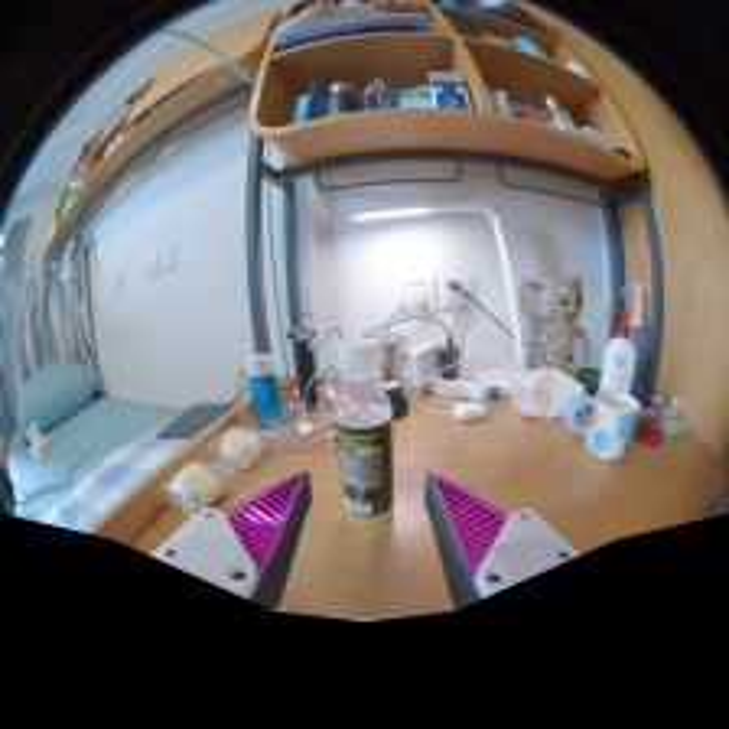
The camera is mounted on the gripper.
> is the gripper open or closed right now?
It's open, with the two fingers spread apart.
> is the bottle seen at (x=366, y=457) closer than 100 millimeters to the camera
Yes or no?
No
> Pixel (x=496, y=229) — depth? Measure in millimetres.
571 millimeters
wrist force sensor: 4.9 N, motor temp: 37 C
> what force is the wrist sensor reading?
4.9 N
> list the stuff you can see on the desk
Several bottles, a patterned mug, a desk lamp, cables, chargers and two wrapped pale items.
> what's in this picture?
A fisheye view of a wooden desk with a clear bottle between two purple-and-white gripper fingers, shelves above and a bed off to the left.
